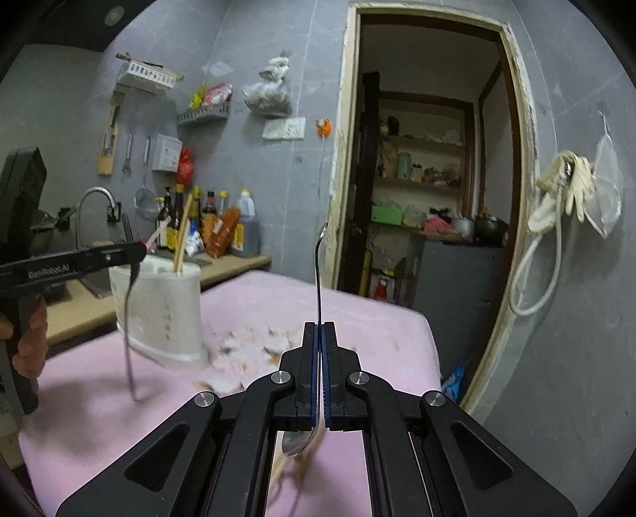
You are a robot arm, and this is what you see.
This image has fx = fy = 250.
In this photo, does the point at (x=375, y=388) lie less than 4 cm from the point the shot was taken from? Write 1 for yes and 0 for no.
0
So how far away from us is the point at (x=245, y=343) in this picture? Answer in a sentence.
The camera is 35.1 cm from the point at (x=245, y=343).
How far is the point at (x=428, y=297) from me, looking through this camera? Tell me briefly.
Close to 111.5 cm.
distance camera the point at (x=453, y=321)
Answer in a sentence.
It's 109.5 cm away.
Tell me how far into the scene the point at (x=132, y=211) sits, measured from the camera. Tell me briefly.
Somewhere near 79.8 cm.
